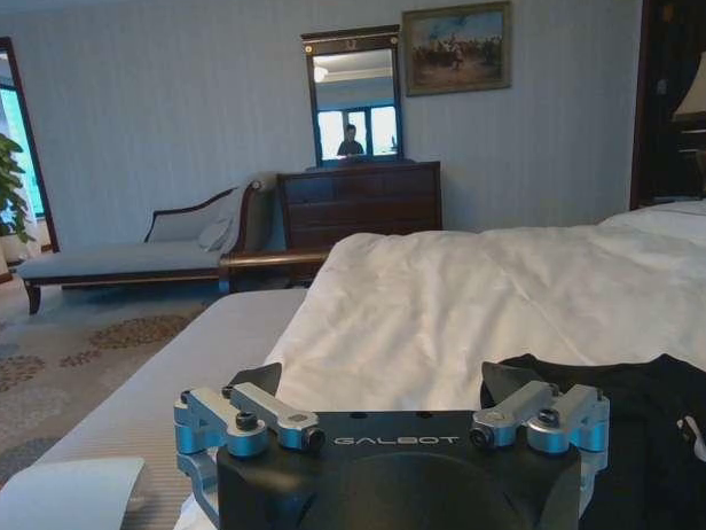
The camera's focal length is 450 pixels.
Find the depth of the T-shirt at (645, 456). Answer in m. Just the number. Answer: 0.36
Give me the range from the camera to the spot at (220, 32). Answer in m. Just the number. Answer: 3.49
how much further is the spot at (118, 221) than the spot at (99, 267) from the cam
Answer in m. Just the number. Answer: 0.65
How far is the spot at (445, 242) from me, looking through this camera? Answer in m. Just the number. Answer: 1.50
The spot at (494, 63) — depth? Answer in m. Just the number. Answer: 3.42
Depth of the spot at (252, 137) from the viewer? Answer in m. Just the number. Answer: 3.66
